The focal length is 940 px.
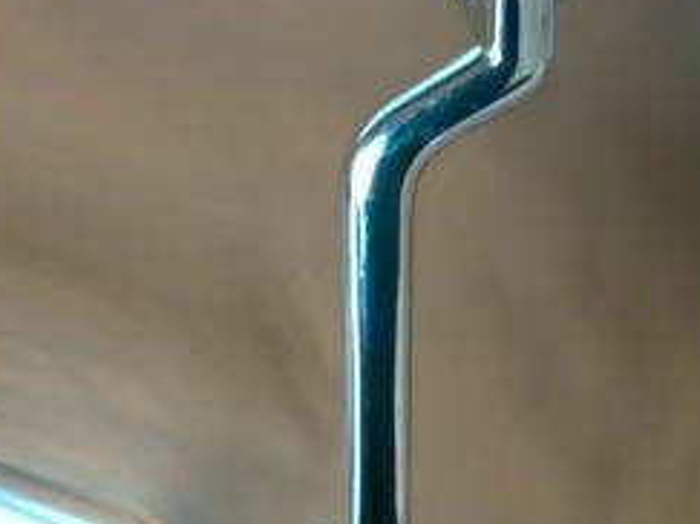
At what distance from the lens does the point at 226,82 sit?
1.053 feet

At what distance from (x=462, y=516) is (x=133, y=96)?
176 mm

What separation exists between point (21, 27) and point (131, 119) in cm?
5.0

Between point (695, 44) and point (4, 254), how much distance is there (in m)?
0.246

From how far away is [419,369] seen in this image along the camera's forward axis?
304 mm

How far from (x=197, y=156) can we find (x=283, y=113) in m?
0.032

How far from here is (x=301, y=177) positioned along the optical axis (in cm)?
31.6

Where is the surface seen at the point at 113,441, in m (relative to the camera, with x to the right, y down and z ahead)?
(-0.075, 0.058, 0.296)

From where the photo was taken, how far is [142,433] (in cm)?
29.7

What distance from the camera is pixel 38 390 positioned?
299 millimetres

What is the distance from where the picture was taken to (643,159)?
1.052ft

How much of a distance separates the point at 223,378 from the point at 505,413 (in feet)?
0.303

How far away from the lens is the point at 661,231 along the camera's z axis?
31.6 centimetres

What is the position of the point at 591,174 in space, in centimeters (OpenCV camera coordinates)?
(8.3, -3.0, 31.9)

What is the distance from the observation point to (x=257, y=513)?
29.4 centimetres

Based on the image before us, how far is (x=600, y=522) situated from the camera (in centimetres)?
29.7

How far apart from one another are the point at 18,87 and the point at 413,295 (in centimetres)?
14.9

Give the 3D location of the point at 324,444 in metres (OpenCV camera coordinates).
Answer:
(-0.008, 0.059, 0.298)
